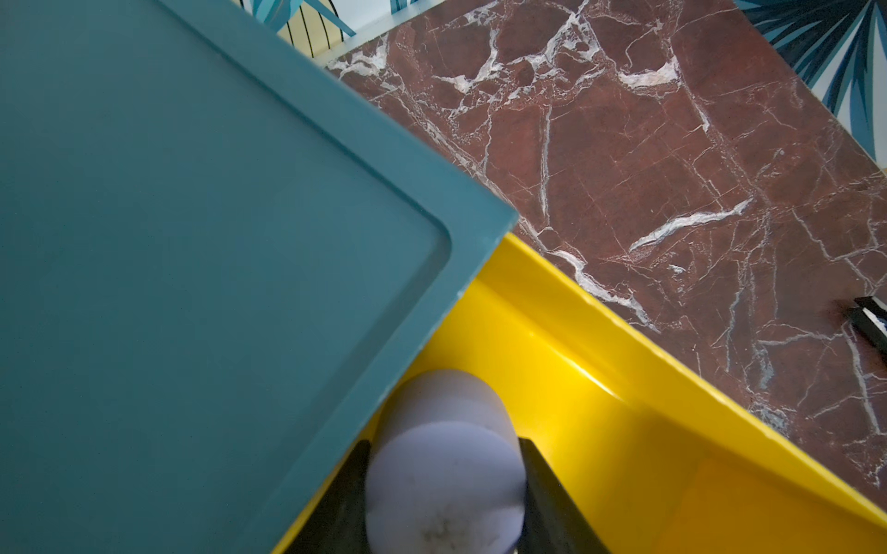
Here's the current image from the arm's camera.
In the image, to point at the chest, up or down for the end effector?
Answer: Up.
Say whether the lilac case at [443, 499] is less than 1 cm from the pincer tips.
Answer: No.
Is the chest left or right of the gripper, and by how much (centimetres)? No need to be exact.
Answer: 6 cm to the left.
